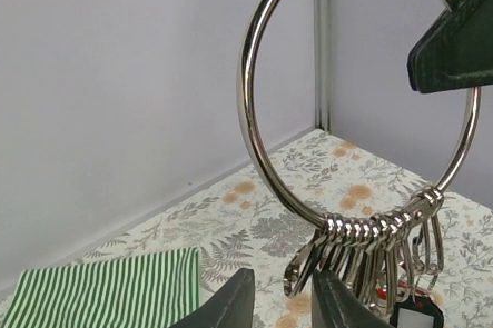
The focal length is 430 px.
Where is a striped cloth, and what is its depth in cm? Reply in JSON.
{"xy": [94, 309], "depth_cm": 62.3}
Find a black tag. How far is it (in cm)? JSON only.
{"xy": [417, 317], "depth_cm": 17.6}
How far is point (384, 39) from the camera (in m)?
0.81
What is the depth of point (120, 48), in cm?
64.4
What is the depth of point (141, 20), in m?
0.65
